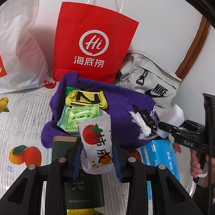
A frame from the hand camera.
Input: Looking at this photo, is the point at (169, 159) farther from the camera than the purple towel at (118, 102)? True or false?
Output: false
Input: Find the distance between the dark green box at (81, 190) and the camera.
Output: about 10.4 centimetres
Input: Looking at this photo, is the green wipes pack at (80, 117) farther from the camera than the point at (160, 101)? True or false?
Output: false
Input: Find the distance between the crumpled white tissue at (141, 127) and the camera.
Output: about 29.1 centimetres
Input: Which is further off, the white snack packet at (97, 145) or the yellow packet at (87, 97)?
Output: the yellow packet
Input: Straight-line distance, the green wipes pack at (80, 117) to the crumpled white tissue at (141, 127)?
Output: about 18.9 centimetres
